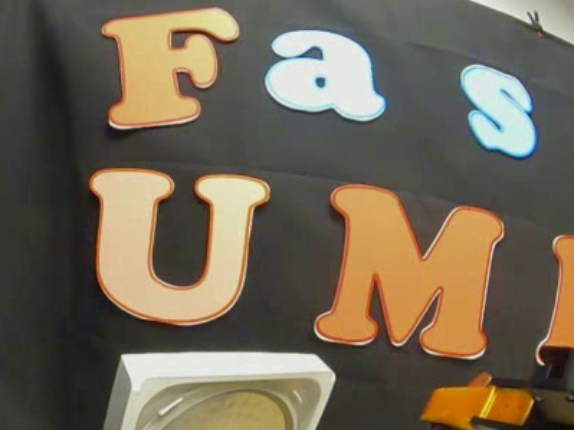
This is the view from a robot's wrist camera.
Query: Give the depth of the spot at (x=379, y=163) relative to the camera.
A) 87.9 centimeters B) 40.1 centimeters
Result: A
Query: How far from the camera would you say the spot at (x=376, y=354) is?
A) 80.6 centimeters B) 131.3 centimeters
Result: A
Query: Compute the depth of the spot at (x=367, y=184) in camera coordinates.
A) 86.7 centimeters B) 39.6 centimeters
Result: A
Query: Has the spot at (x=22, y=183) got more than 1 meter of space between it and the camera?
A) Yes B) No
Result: B
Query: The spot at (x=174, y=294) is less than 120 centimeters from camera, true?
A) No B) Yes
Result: B
